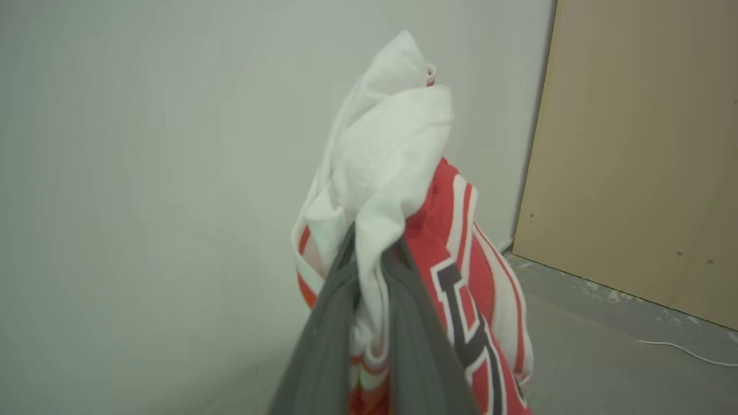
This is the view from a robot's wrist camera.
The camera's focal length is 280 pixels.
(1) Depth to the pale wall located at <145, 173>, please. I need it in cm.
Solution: 33.3 cm
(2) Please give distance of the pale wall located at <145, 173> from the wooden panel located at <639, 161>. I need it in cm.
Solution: 115.2 cm
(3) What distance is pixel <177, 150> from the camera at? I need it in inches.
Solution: 13.9 in
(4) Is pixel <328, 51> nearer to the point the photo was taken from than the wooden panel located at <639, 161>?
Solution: yes
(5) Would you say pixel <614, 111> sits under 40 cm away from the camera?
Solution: no
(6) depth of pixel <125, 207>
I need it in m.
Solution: 0.326 m
